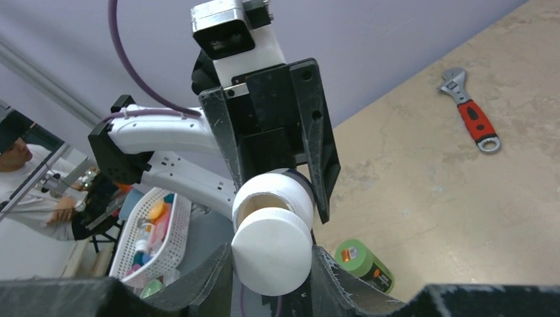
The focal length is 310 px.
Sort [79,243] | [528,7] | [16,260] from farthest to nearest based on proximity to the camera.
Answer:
[79,243] → [16,260] → [528,7]

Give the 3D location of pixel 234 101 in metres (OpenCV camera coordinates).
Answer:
(-0.040, -0.050, 0.275)

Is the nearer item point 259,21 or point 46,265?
point 259,21

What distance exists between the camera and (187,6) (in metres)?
0.642

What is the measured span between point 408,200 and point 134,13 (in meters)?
0.655

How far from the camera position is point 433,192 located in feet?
1.792

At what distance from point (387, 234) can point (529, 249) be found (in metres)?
0.199

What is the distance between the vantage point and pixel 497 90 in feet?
1.958

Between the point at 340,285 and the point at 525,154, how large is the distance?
55.2cm

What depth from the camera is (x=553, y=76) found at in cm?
54.5

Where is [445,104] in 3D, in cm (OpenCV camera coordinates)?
(34.8, -11.3, 65.3)

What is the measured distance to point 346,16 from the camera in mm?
691

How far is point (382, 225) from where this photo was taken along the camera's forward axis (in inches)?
22.26

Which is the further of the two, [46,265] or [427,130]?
[46,265]

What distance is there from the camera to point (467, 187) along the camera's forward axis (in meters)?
0.514

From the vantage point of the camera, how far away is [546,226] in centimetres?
41.5

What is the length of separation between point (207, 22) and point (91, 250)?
114.15 inches

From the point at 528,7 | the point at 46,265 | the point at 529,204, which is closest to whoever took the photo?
the point at 529,204

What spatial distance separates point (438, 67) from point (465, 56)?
6.0cm

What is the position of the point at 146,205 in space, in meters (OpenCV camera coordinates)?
(-0.467, 0.163, 1.081)

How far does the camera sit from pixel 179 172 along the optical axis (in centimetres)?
53.9

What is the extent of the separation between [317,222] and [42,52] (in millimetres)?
692

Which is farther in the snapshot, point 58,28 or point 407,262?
point 58,28
